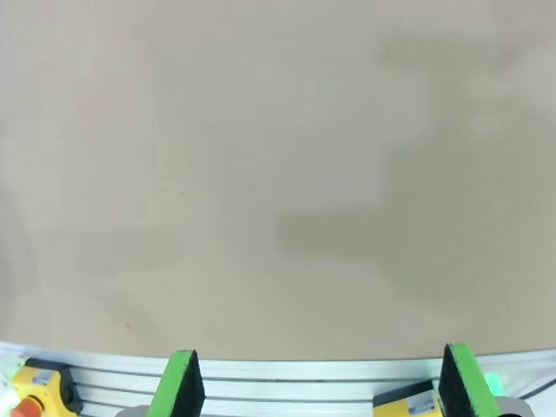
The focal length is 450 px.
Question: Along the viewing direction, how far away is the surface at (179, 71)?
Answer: 0.276 meters

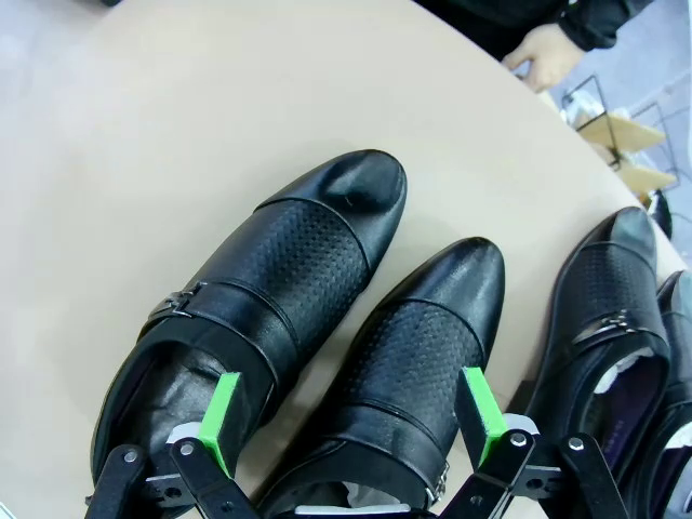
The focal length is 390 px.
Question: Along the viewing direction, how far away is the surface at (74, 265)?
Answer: 0.236 meters

